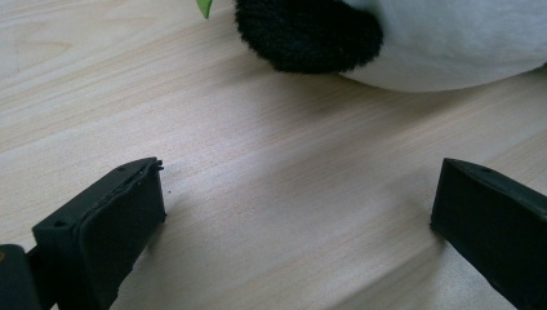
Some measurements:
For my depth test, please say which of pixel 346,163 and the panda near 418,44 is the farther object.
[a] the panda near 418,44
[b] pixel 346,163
b

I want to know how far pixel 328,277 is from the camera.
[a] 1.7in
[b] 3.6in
b

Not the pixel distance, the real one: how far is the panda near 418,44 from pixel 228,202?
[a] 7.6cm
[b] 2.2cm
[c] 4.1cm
a

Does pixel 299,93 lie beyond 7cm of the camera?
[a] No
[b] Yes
b

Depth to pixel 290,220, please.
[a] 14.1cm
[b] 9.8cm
b

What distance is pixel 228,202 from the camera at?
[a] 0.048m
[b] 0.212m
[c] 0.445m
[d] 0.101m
d

